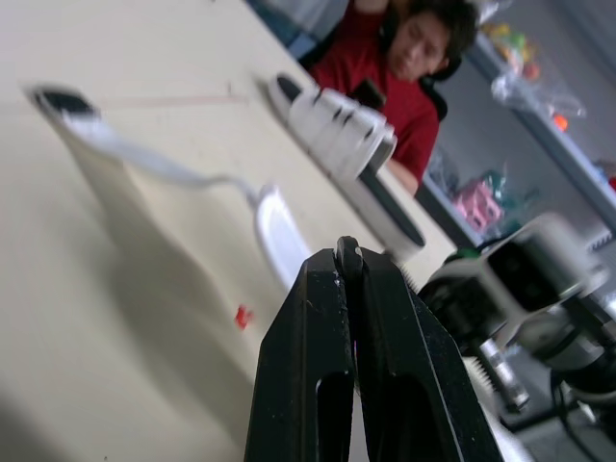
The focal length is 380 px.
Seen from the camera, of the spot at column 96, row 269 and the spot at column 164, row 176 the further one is the spot at column 164, row 176.
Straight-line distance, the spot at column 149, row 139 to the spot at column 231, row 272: 9.2cm.
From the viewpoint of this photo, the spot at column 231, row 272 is 20.0cm away.
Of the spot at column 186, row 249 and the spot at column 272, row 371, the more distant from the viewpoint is the spot at column 186, row 249.
